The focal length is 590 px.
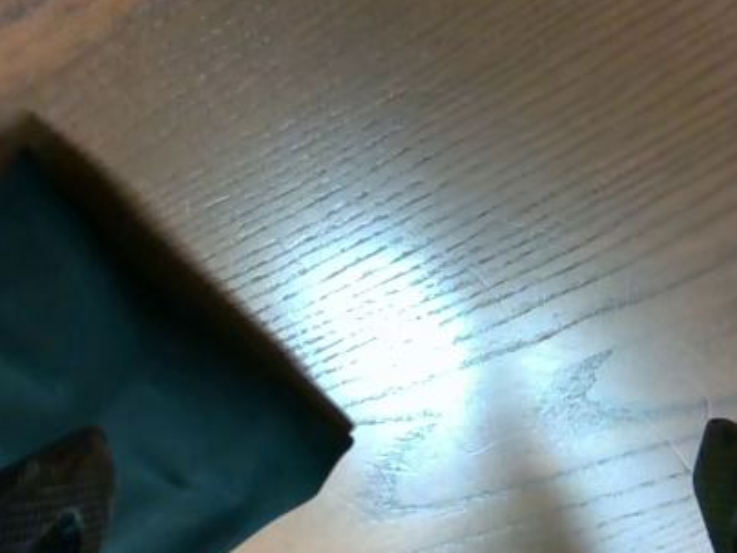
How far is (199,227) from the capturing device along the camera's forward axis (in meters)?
0.210

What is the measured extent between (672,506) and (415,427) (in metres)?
0.123

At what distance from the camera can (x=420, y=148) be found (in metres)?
0.193

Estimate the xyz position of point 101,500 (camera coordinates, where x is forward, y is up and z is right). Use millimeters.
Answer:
(98, -36, -43)

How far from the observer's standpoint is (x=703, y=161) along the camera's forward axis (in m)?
0.189

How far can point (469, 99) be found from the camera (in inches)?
7.28

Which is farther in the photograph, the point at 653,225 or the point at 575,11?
the point at 653,225

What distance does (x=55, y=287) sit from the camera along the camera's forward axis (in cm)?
20.9

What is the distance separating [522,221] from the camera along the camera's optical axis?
7.96 inches

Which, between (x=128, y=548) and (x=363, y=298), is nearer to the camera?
(x=363, y=298)

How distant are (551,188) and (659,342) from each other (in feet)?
0.254

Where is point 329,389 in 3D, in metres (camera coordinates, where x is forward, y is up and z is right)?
(0.238, -0.045, -0.015)

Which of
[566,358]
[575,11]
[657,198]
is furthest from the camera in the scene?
[566,358]

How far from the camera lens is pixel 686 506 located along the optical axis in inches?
10.13

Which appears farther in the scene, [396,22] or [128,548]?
[128,548]

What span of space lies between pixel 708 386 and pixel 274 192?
0.184 m

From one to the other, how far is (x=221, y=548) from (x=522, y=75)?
8.43 inches

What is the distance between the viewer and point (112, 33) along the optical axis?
0.599 ft

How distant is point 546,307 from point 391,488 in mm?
107

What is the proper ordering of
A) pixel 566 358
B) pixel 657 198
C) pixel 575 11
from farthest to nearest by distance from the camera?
pixel 566 358
pixel 657 198
pixel 575 11

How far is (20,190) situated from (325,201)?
101 millimetres

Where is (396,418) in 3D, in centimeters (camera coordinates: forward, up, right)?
(24.3, -5.8, 1.2)

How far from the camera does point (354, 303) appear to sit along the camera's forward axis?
0.220 m
